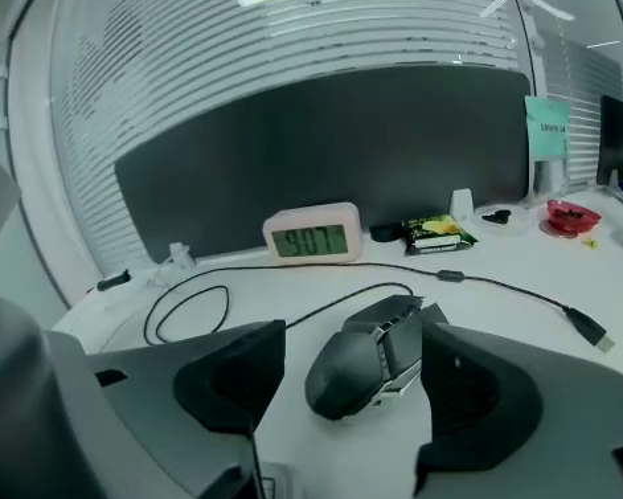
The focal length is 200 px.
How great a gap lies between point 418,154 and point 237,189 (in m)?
0.281

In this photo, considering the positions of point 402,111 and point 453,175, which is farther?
point 453,175

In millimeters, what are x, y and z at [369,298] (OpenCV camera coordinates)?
(62, 54, 209)

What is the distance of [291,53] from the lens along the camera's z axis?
0.792 feet

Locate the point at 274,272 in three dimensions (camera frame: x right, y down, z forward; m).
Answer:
(-0.056, 0.034, 0.305)

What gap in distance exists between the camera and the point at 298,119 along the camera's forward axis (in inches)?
9.45

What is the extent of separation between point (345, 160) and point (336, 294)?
18.1 centimetres

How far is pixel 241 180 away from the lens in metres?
0.295

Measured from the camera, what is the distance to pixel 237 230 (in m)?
0.341

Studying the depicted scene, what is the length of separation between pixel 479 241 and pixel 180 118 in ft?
1.827

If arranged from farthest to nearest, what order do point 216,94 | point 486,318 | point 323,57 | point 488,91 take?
point 216,94
point 323,57
point 488,91
point 486,318

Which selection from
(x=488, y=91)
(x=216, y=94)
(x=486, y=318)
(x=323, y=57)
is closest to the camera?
(x=486, y=318)

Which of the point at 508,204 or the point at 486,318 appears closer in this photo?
the point at 486,318

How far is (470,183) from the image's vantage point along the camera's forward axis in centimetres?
24.6

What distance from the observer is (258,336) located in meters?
0.079

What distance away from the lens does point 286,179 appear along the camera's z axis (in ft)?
0.936

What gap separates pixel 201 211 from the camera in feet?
1.084

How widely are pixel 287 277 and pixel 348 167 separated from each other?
179 mm

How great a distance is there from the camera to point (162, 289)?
33.9cm

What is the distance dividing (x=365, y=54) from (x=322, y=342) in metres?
0.407

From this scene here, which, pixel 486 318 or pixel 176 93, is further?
pixel 176 93

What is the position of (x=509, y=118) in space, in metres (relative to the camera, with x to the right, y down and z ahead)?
(0.306, -0.202, 0.179)

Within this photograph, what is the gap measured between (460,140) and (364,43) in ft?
0.740
